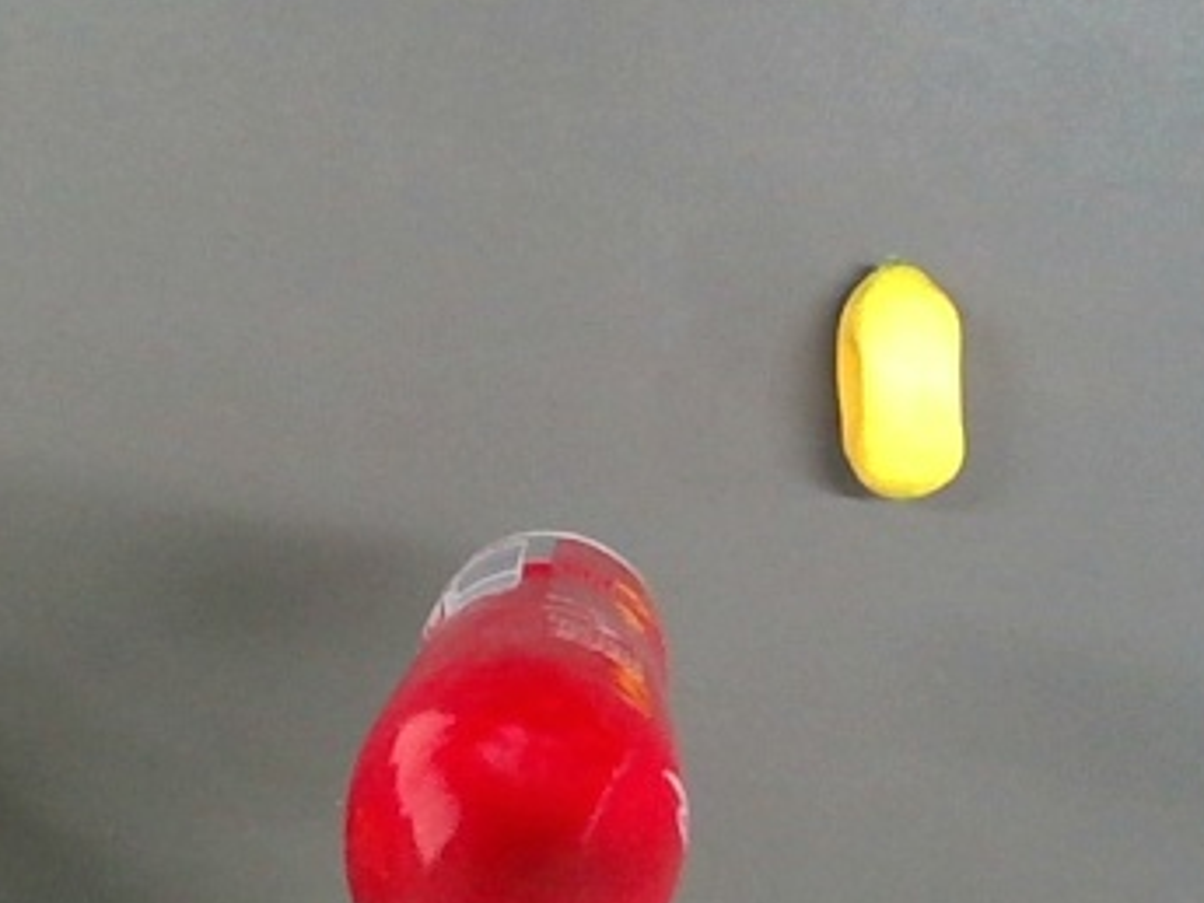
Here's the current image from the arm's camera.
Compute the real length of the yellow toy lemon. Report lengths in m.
around 0.085 m
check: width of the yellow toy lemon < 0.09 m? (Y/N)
Y
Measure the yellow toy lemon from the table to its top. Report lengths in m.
It stands 0.048 m high.
